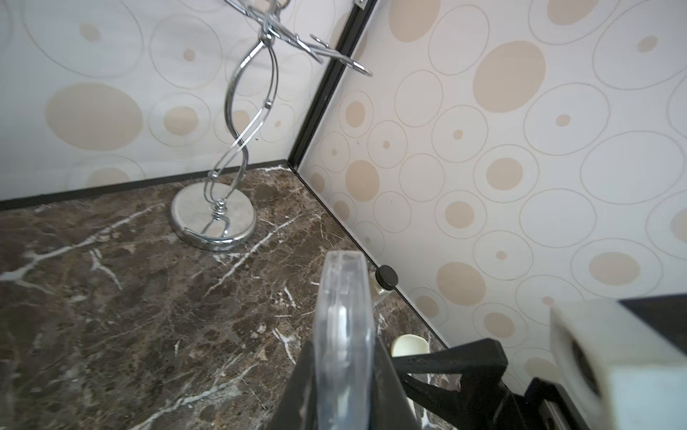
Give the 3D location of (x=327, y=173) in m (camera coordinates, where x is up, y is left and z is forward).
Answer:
(0.112, 0.037, 0.702)

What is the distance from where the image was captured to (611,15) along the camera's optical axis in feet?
1.11

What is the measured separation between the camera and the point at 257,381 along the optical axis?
32.7 centimetres

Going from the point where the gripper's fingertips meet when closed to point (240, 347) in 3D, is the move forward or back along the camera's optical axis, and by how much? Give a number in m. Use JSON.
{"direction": "forward", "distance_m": 0.247}

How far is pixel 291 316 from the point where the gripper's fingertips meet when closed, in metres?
0.34

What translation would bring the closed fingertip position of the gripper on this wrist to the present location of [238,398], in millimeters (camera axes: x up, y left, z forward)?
(-168, 130, 211)

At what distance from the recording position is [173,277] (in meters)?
0.36

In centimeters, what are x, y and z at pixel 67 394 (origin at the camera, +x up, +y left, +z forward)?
(-16.9, 27.5, 24.1)

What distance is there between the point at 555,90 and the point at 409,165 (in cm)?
26.5

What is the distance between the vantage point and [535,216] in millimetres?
446

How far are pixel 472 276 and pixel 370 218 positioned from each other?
27.3 cm

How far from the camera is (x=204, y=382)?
29.9cm

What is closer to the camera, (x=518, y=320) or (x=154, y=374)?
(x=154, y=374)

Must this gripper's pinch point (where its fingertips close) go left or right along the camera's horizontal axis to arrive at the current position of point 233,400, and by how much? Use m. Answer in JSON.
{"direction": "left", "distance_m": 0.135}

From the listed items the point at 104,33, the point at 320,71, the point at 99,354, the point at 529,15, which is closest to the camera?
the point at 99,354

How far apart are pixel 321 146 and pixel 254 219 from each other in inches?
12.25

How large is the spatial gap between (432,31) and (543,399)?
54.7cm

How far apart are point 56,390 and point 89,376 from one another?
0.02 metres

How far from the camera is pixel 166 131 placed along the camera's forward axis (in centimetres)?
43.1

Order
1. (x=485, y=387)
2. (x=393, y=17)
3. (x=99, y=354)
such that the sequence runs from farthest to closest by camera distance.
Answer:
(x=393, y=17), (x=99, y=354), (x=485, y=387)

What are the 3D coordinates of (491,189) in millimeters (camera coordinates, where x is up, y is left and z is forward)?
(46, -299, 477)

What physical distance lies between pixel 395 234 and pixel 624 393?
1.812 ft

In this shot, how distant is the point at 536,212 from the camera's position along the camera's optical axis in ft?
1.46

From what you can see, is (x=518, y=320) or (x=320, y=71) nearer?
(x=518, y=320)

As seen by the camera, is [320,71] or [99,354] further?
[320,71]

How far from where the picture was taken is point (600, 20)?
1.131 ft

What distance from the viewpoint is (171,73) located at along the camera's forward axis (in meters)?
0.38
